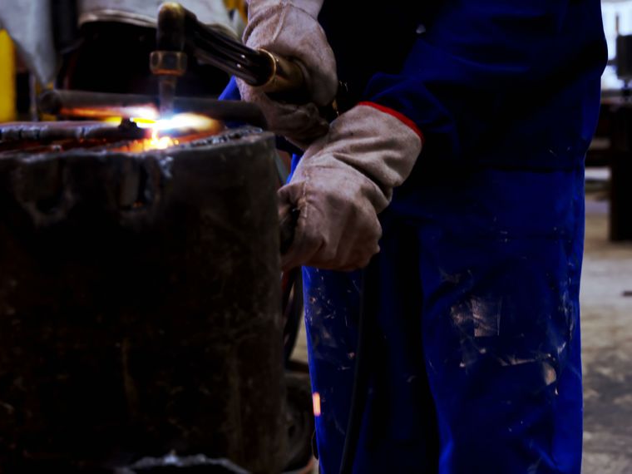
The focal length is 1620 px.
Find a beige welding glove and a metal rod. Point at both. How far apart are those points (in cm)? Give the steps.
Beige welding glove: at (348, 187), depth ≈ 228.2 cm
Metal rod: at (146, 106), depth ≈ 214.3 cm
Offset across the image ≈ 30.0 cm
Depth offset = 228.2 - 214.3 = 13.9 cm
Total distance = √(offset across the image² + depth offset²) = √(30.0² + 13.9²) = 33.1 cm
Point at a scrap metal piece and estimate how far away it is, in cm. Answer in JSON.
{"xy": [52, 132], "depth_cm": 210.1}
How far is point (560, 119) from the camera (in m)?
2.56
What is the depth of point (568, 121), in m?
2.56
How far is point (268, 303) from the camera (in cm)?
204.9
